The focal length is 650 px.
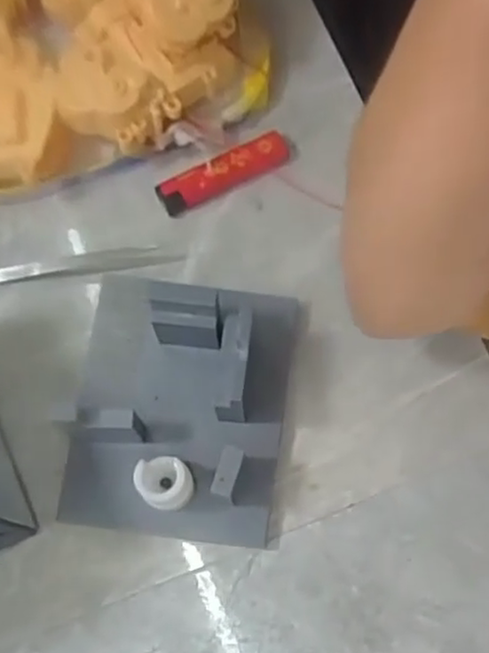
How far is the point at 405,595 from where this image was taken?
1.006 feet

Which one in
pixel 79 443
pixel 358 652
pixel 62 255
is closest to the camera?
pixel 358 652

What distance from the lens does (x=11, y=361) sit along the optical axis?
0.373 metres

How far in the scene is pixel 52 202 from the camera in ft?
1.337

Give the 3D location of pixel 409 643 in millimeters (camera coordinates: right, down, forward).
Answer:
(83, 159, 297)

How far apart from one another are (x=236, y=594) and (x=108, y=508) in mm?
80

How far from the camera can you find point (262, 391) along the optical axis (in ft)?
1.143

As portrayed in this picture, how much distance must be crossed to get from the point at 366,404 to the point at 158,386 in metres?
0.112

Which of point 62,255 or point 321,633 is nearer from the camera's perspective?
point 321,633

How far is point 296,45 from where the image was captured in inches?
17.27

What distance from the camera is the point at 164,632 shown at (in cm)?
30.7

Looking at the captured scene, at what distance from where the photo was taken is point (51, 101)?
1.284ft

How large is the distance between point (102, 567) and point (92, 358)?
0.376 feet

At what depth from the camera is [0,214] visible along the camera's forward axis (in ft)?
1.336

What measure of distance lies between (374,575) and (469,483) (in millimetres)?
72

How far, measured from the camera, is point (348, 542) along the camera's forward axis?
1.048 ft

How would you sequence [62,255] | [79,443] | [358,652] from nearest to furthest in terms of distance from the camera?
[358,652] < [79,443] < [62,255]

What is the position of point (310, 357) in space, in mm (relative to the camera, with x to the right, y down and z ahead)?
(37, 20, 358)

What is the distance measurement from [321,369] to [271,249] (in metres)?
0.079

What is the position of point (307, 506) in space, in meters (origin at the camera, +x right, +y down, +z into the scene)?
(0.034, 0.096, 0.329)

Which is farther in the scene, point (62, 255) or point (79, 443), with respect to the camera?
point (62, 255)

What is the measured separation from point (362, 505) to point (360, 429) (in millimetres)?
41
